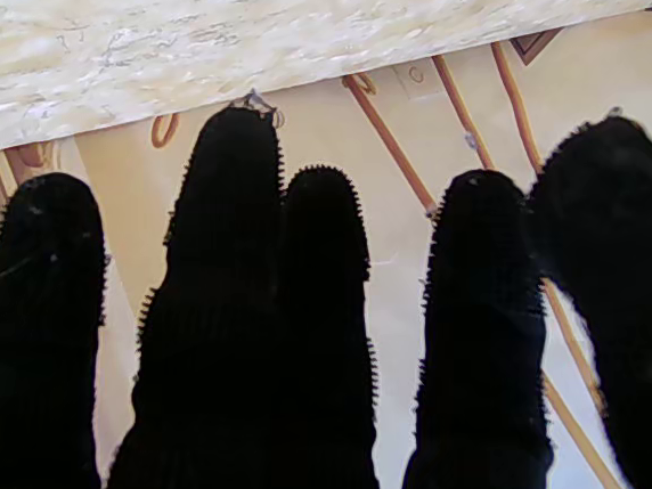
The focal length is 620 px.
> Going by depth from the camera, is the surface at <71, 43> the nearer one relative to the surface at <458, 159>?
yep
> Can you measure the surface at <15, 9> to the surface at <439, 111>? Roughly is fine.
38 cm
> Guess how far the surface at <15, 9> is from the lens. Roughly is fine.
22 cm
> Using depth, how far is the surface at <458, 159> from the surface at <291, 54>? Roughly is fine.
20 cm
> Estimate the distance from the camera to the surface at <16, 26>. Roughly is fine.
23 cm
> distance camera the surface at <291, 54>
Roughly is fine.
38 cm
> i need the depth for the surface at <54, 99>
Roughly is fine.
31 cm
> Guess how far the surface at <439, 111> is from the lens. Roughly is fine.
53 cm
